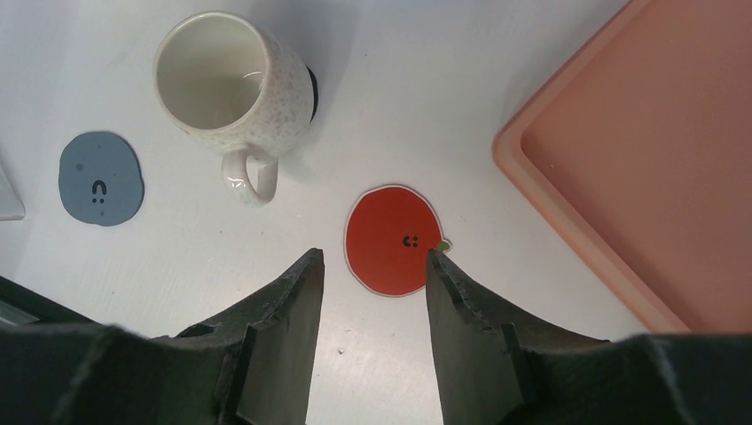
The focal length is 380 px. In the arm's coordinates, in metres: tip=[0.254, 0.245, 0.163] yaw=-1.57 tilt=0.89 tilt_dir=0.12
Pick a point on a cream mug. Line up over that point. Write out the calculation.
Cream mug: pixel (233, 79)
Going straight down, the gripper lands at: (404, 231)
Gap right in the picture ≈ -0.134 m
Gap up in the picture ≈ 0.122 m
Picture right, in the arm's axes = (cos(yaw), sin(yaw)) = (cos(-1.57), sin(-1.57)) = (0.001, -1.000)
Picture up, in the arm's axes = (-sin(yaw), cos(yaw)) = (1.000, 0.001)
Move = gap right × picture right + gap up × picture up = -0.134 × (0.001, -1.000) + 0.122 × (1.000, 0.001) = (0.122, 0.134) m
Goal = tip + move = (0.254, 0.245) + (0.122, 0.134) = (0.376, 0.379) m
Distance to move = √(0.122² + 0.134²) = 0.181 m
Lined up already (within 0.02 m)? 0.181 ≥ 0.02, so no
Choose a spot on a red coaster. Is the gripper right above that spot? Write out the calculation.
Red coaster: pixel (393, 232)
Going straight down, the gripper lands at: (404, 231)
Gap right in the picture ≈ -0.009 m
Gap up in the picture ≈ -0.001 m
Picture right, in the arm's axes = (cos(yaw), sin(yaw)) = (cos(-1.57), sin(-1.57)) = (0.001, -1.000)
Picture up, in the arm's axes = (-sin(yaw), cos(yaw)) = (1.000, 0.001)
Move = gap right × picture right + gap up × picture up = -0.009 × (0.001, -1.000) + (-0.001) × (1.000, 0.001) = (-0.001, 0.009) m
Goal = tip + move = (0.254, 0.245) + (-0.001, 0.009) = (0.253, 0.254) m
Distance to move = √((-0.001)² + 0.009²) = 0.009 m
Lined up (within 0.02 m)? 0.009 < 0.02, so yes
